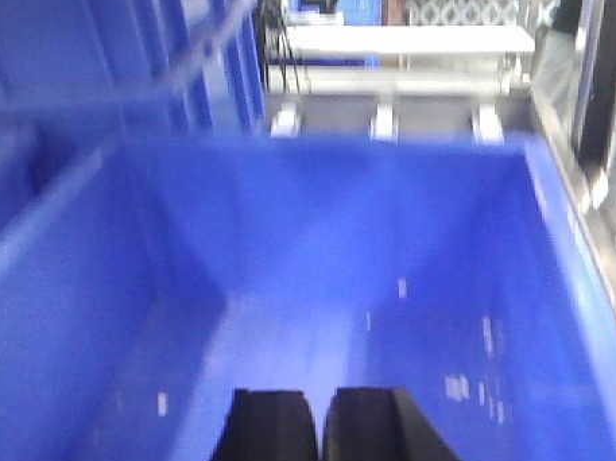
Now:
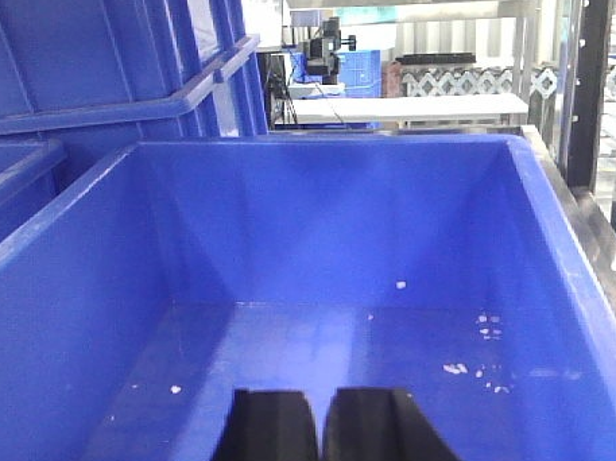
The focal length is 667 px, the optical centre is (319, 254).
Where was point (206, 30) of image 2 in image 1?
out of view
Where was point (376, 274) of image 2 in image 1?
[377, 277]
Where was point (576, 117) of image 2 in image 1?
[594, 94]
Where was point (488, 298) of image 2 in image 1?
[493, 304]
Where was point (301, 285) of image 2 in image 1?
[296, 285]
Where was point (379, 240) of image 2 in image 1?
[381, 244]
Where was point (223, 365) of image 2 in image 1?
[213, 378]
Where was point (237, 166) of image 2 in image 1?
[229, 163]
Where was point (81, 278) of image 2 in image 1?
[59, 301]
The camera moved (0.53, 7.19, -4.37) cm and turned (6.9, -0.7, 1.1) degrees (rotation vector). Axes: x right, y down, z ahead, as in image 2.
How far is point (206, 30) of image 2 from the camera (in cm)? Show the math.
Match in image 1: out of view, so can't triangulate
Depth by eye ≈ 71.8 cm
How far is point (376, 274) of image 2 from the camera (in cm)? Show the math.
Match in image 1: (377, 277)
Lens distortion: small
Without the rotation = (377, 277) rotated by (-6.9, 0.7, -1.1) degrees = (387, 357)
Disparity in y = 357 - 274 = 83 px
Pixels from centre = 357 - 254 = 103 px
Depth = (focal length * move down - pixels from centre * move ahead) / disparity = (667 * 7.19 - 103 * (-4.37)) / 83 = (4795.73 - (-450.11)) / 83 = 5245.84 / 83 = 63.2 cm
